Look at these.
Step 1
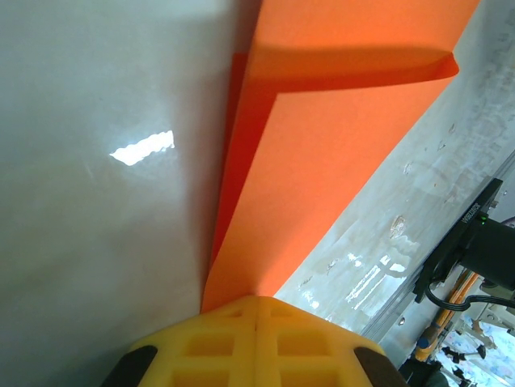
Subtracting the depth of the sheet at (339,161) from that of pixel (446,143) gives 8.5cm.
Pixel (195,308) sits 7.5cm from the camera.
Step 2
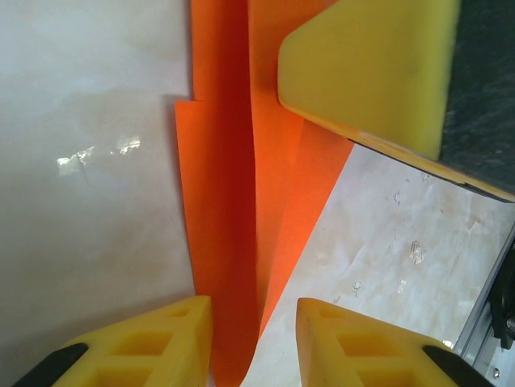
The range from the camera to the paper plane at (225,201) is 9.7cm.
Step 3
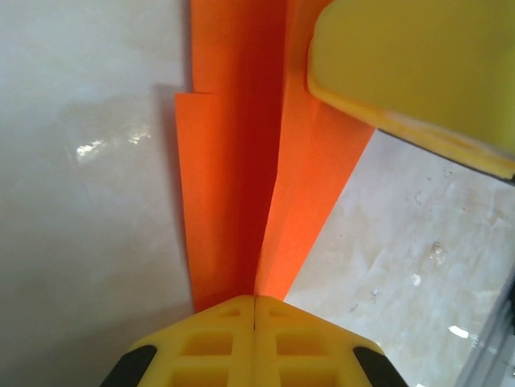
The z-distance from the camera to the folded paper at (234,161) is 8.8cm.
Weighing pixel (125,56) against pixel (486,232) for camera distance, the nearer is pixel (125,56).
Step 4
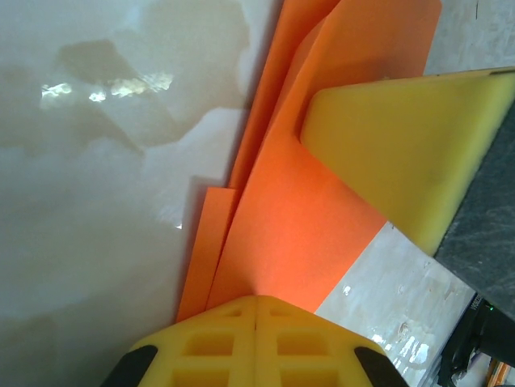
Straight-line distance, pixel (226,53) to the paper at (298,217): 5.1cm.
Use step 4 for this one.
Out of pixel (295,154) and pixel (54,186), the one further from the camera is pixel (295,154).
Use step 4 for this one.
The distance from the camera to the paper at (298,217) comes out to 9.7cm.
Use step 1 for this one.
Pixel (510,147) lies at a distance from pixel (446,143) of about 28.4cm.
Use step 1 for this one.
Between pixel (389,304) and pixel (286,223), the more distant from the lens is pixel (389,304).
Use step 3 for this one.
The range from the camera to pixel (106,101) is 7.1cm.
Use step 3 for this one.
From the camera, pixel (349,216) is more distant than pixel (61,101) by 6.4cm.
